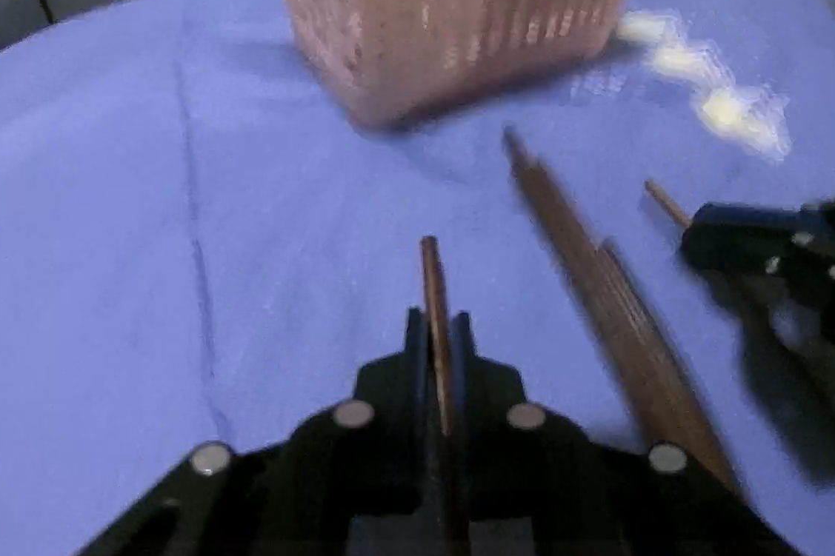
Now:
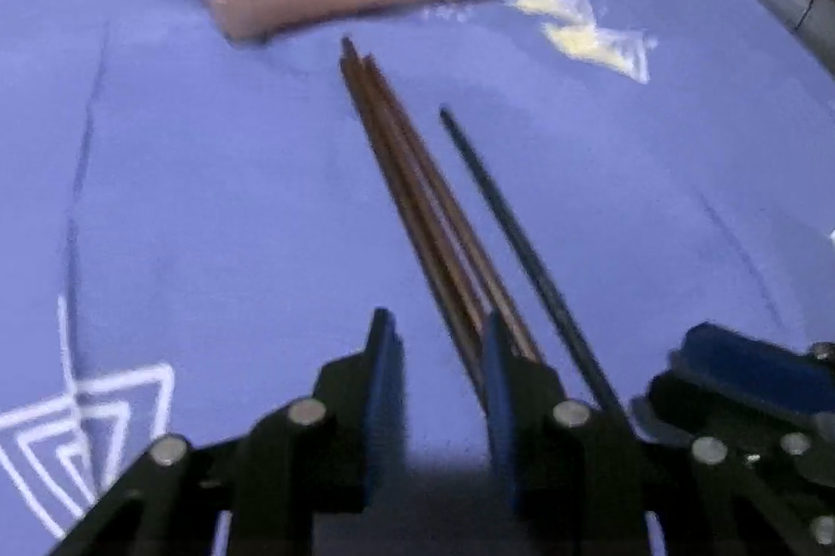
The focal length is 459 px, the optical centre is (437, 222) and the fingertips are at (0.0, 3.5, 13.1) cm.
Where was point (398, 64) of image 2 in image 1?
[570, 166]
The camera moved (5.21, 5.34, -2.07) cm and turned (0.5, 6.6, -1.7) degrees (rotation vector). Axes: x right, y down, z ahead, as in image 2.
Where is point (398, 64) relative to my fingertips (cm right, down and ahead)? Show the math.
In image 1: (570, 166)
Lens distortion: small
With the camera's turn undone = (570, 166) rotated by (-0.5, -6.6, 1.7) degrees = (516, 175)
Disparity in x = 516 − 398 = 118 px
Pixels from centre = 516 − 437 = 79 px
Depth = (focal length × move right − pixels from centre × move ahead) ÷ disparity = (459 × 5.21 − 79 × (-2.07)) ÷ 118 = (2391.39 − (-163.53)) ÷ 118 = 2554.92 ÷ 118 = 21.7 cm
Right of the camera ≈ -1.9 cm
Down from the camera ≈ -7.7 cm
From the fingertips = (right, down, depth) − fingertips = (-1.9, -7.7, 21.7) − (0.0, 3.5, 13.1) = (-1.9, -11.2, 8.6) cm
Between the fingers? no
